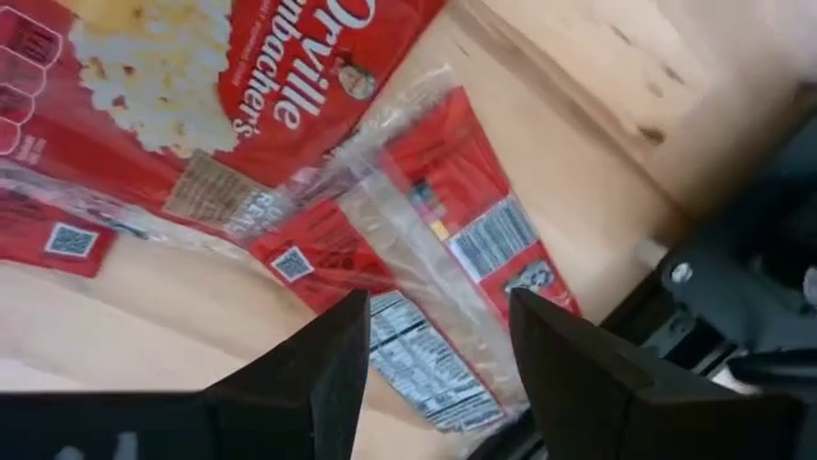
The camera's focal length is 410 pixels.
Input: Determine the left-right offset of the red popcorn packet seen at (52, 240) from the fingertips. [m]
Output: Left 0.142m.
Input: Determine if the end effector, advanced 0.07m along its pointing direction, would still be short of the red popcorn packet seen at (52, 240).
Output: No.
